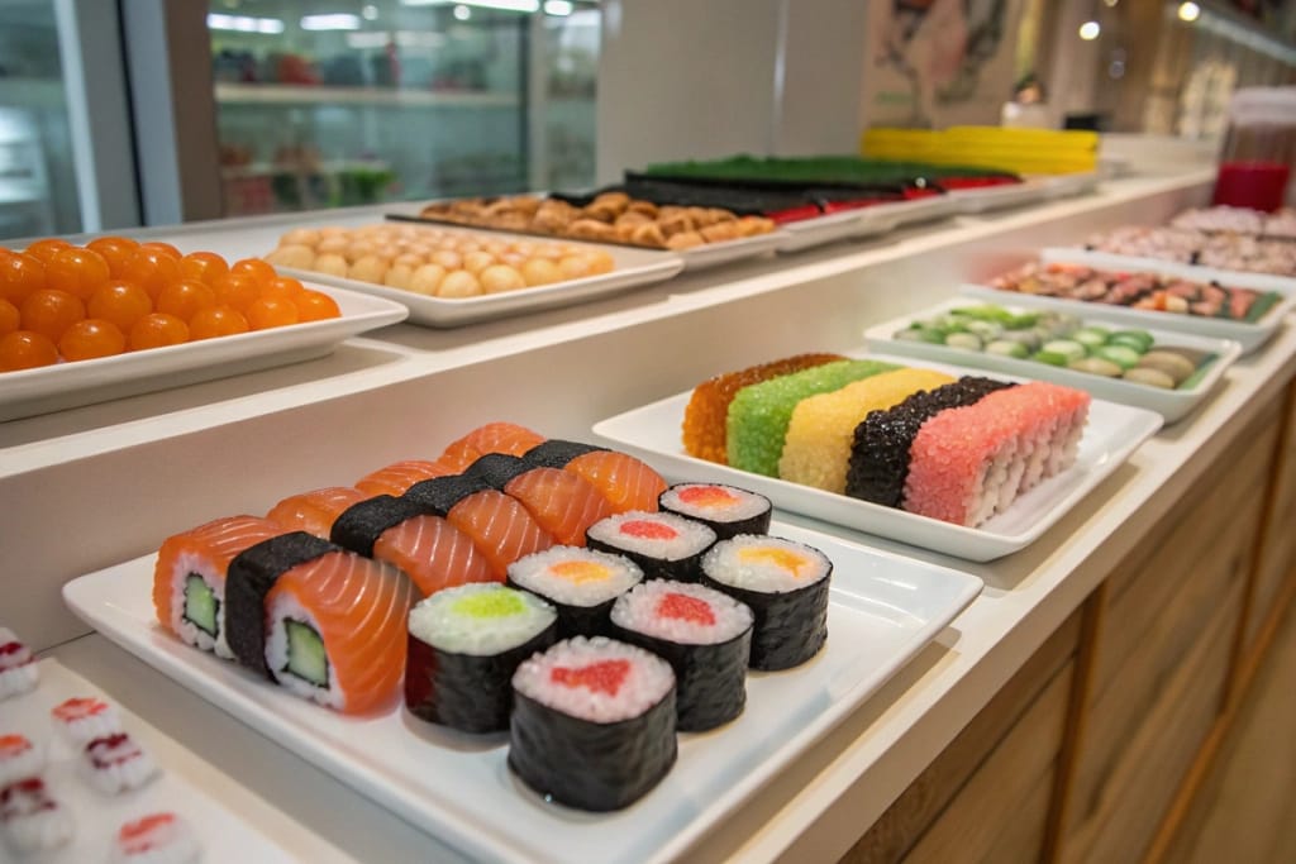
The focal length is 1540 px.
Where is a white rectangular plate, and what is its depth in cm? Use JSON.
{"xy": [894, 521], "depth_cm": 47.2}
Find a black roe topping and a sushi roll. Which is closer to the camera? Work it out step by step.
Black roe topping: at (899, 438), depth: about 48.8 cm
Sushi roll: at (320, 621), depth: about 36.1 cm
Depths: 36.1 < 48.8
Closer to the camera: sushi roll
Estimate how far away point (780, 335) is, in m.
0.659
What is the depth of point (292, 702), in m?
0.369
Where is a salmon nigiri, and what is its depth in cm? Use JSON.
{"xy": [489, 444], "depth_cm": 47.5}
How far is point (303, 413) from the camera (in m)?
0.451
